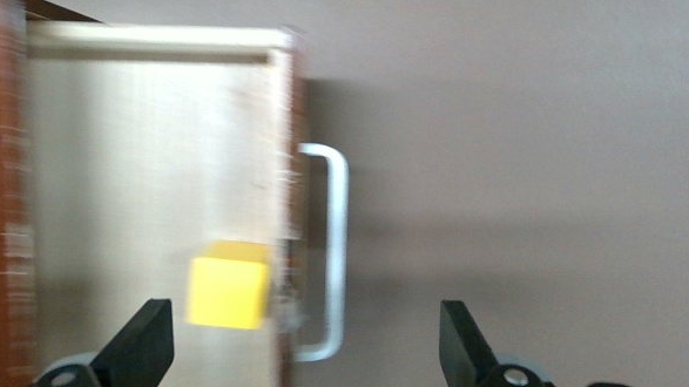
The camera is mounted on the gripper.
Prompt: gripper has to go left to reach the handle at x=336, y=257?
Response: No.

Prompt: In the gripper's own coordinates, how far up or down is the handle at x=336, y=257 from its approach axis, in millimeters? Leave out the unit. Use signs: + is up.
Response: -90

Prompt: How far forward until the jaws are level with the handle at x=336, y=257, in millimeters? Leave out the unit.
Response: 307

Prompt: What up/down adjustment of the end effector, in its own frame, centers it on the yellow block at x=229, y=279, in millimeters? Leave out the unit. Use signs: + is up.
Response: -49

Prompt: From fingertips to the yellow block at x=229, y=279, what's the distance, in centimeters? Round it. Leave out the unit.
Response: 17

